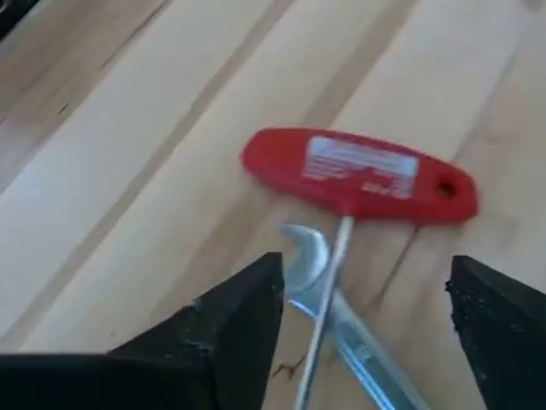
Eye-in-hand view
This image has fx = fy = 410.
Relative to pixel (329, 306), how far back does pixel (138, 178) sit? 0.026m
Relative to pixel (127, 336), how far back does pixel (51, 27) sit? 0.046m
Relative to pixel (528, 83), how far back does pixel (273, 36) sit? 0.023m
